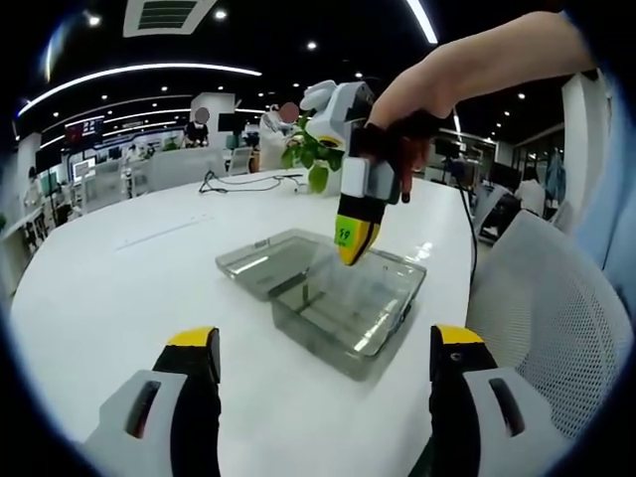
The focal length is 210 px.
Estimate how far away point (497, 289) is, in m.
0.230
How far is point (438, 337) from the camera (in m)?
0.086
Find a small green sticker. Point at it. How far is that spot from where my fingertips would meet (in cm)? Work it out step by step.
Where the fingertips would meet: at (329, 335), depth ≈ 11.6 cm
Small green sticker: at (345, 226), depth ≈ 18.2 cm
Ahead = object depth − fingertip depth = 18.2 − 11.6 = 6.6 cm
Right of the fingertips ≈ 1.6 cm
Down from the fingertips ≈ -6.8 cm
Total distance = √(ahead² + right² + down²) = √(6.6² + 1.6² + (-6.8)²) = 9.6 cm
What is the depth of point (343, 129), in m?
0.181
